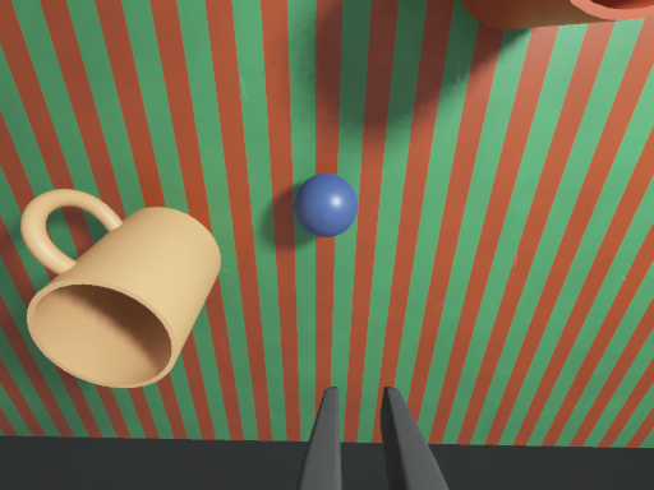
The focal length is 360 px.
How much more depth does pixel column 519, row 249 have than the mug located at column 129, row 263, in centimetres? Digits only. 7.3
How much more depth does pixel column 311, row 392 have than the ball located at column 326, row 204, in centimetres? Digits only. 13.3
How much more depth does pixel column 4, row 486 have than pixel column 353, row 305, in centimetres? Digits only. 129.7
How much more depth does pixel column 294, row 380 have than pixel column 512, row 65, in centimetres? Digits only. 12.7
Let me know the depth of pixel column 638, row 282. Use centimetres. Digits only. 27.5
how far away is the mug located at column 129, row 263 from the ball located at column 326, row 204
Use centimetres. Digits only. 10.9
